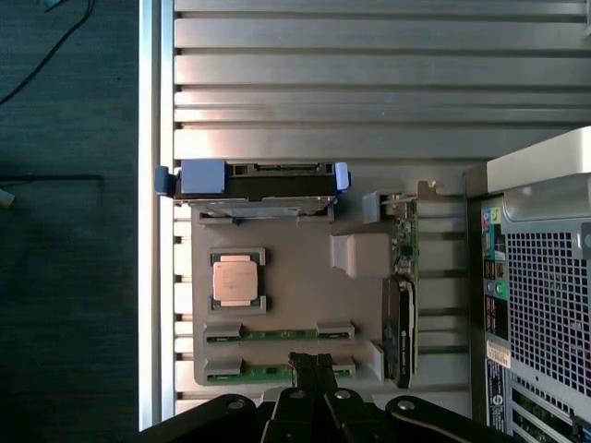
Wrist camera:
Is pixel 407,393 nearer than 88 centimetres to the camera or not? yes
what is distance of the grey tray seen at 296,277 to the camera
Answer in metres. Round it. 0.37 metres
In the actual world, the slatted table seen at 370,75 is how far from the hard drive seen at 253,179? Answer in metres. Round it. 0.24 metres
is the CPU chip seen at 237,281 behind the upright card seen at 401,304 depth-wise yes
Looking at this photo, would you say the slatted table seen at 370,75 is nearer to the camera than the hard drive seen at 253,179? no
